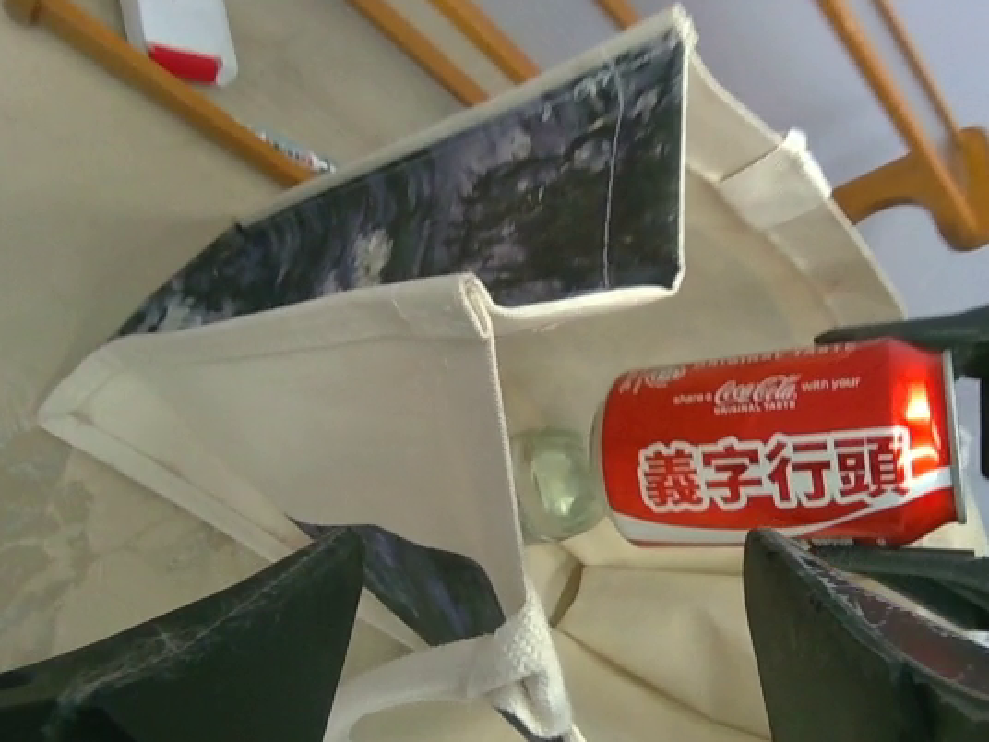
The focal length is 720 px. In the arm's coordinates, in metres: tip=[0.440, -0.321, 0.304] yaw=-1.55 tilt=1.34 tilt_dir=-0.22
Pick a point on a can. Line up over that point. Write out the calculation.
Can: at (777, 462)
Where the gripper would land: (149, 648)
Offset right in the picture ≈ 0.083 m
Offset up in the picture ≈ 0.038 m
Picture right, in the arm's axes = (cos(yaw), sin(yaw)) = (cos(-1.55), sin(-1.55)) = (0.021, -1.000)
Picture up, in the arm's axes = (-sin(yaw), cos(yaw)) = (1.000, 0.021)
Move = offset right × picture right + offset up × picture up = 0.083 × (0.021, -1.000) + 0.038 × (1.000, 0.021) = (0.040, -0.082) m
Target = tip + move = (0.440, -0.321) + (0.040, -0.082) = (0.480, -0.403) m
Length of the move = √(0.040² + (-0.082)²) = 0.091 m
Already lined up (within 0.02 m)? 0.091 ≥ 0.02, so no
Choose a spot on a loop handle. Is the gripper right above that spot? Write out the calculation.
Loop handle: at (519, 667)
Where the gripper would land: (149, 648)
Offset right in the picture ≈ 0.013 m
Offset up in the picture ≈ -0.021 m
Picture right, in the arm's axes = (cos(yaw), sin(yaw)) = (cos(-1.55), sin(-1.55)) = (0.021, -1.000)
Picture up, in the arm's axes = (-sin(yaw), cos(yaw)) = (1.000, 0.021)
Move = offset right × picture right + offset up × picture up = 0.013 × (0.021, -1.000) + (-0.021) × (1.000, 0.021) = (-0.021, -0.013) m
Target = tip + move = (0.440, -0.321) + (-0.021, -0.013) = (0.419, -0.334) m
Length of the move = √((-0.021)² + (-0.013)²) = 0.025 m
Lined up (within 0.02 m)? 0.025 ≥ 0.02, so no
